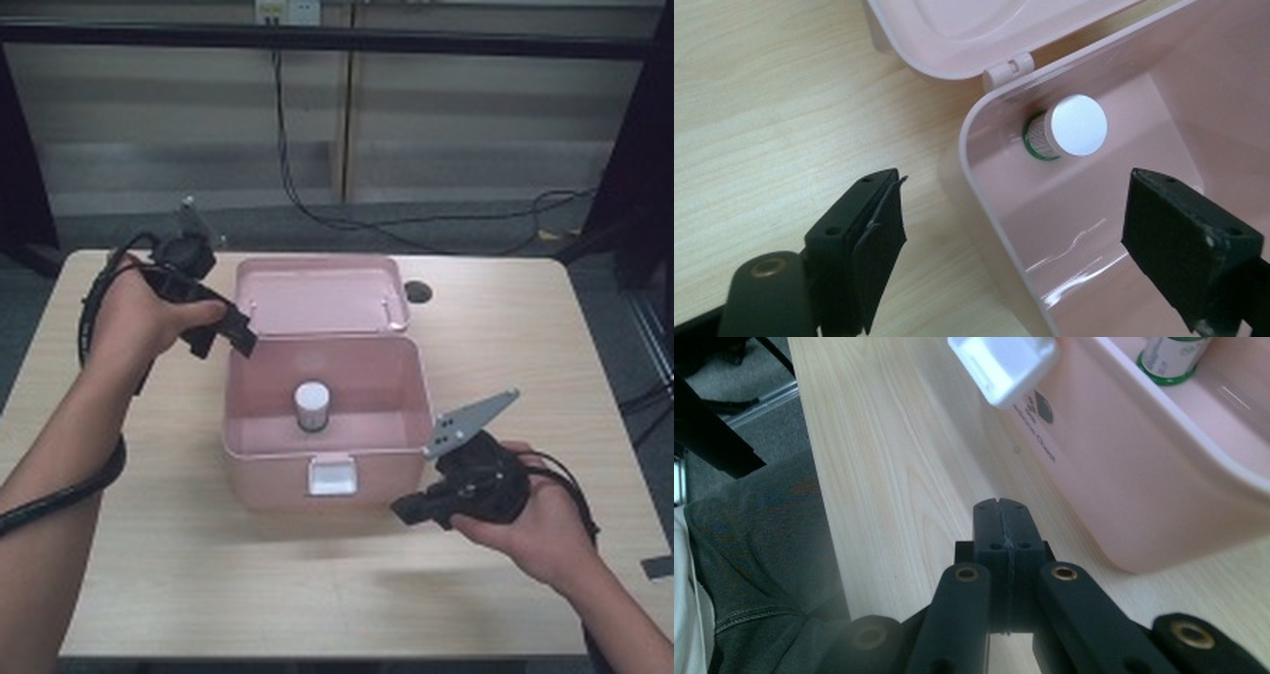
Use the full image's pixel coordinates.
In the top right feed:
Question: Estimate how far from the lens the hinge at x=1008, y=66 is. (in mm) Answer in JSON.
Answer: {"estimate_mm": 136}

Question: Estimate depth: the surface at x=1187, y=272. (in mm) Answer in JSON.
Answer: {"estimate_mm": 74}

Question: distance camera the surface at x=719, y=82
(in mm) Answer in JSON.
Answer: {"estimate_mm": 232}

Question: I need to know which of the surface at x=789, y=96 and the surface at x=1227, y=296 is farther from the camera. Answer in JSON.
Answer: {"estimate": "surface at x=789, y=96"}

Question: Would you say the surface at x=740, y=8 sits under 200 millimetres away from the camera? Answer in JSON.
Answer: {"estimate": false}

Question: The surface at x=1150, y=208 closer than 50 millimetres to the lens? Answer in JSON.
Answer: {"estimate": false}

